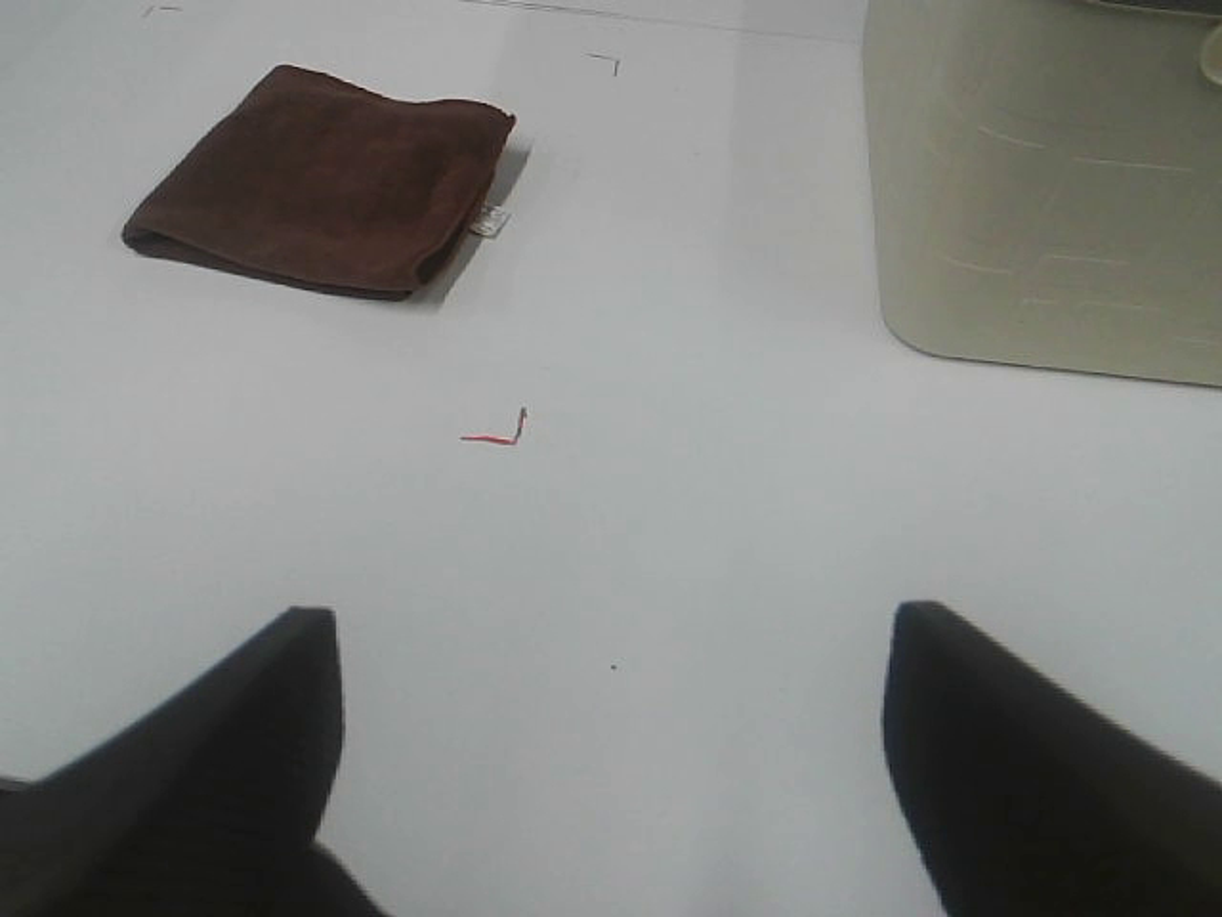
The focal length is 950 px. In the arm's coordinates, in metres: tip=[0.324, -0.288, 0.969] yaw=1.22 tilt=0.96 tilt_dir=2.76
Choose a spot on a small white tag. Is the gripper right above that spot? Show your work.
Small white tag: at (493, 218)
Spot straight below the gripper: below the image
Offset right in the image ≈ -0.045 m
Offset up in the image ≈ 0.357 m
Image right, in the arm's axes = (cos(yaw), sin(yaw)) = (cos(1.22), sin(1.22)) = (0.344, 0.939)
Image up, in the arm's axes = (-sin(yaw), cos(yaw)) = (-0.939, 0.344)
Move = offset right × image right + offset up × image up = -0.045 × (0.344, 0.939) + 0.357 × (-0.939, 0.344) = (-0.351, 0.081) m
Target = tip + move = (0.324, -0.288) + (-0.351, 0.081) = (-0.027, -0.207) m
Length of the move = √((-0.351)² + 0.081²) = 0.360 m
Lined up (within 0.02 m)? 0.360 ≥ 0.02, so no
